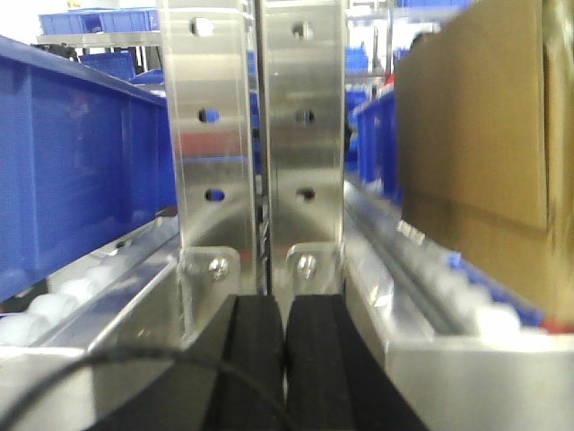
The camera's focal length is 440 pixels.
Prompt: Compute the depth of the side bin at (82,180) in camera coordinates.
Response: Looking through the camera, the side bin at (82,180) is about 40.4 centimeters away.

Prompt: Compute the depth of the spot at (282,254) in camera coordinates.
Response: Looking through the camera, the spot at (282,254) is about 28.8 centimeters away.

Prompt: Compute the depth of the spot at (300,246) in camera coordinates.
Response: Looking through the camera, the spot at (300,246) is about 29.0 centimeters away.

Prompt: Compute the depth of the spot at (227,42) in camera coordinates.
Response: Looking through the camera, the spot at (227,42) is about 25.2 centimeters away.

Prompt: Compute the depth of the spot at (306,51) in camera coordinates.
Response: Looking through the camera, the spot at (306,51) is about 26.1 centimeters away.

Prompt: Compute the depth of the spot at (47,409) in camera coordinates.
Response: Looking through the camera, the spot at (47,409) is about 18.9 centimeters away.

